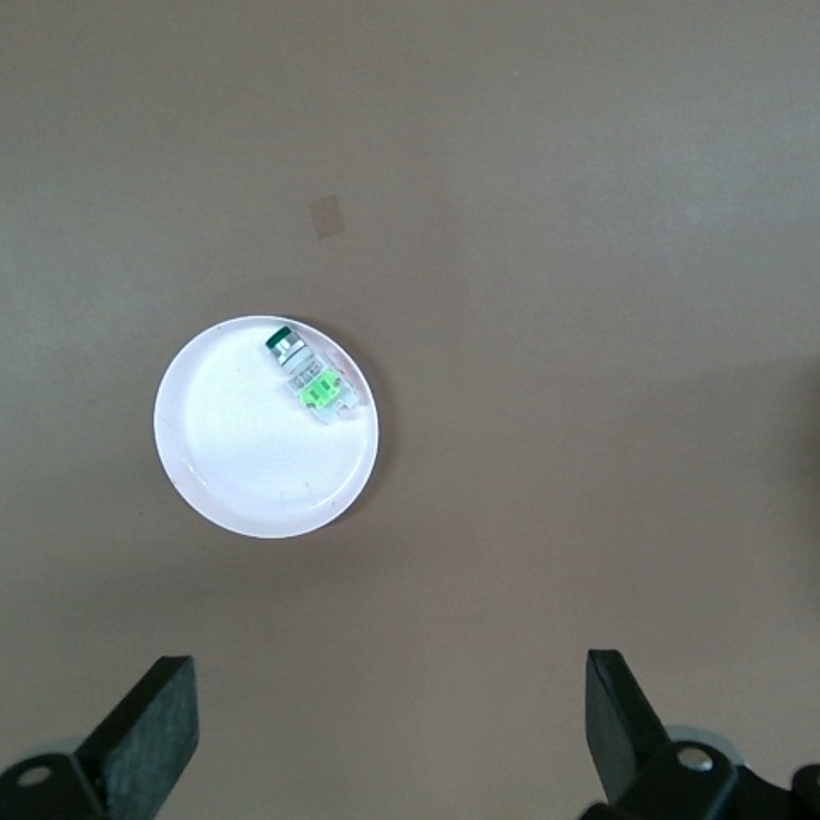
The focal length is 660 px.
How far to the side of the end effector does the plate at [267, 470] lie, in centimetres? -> left 13.5 cm
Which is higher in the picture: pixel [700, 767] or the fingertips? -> the fingertips
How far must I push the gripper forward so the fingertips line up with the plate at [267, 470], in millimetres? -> 396 mm
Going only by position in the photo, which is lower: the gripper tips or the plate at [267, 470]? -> the gripper tips
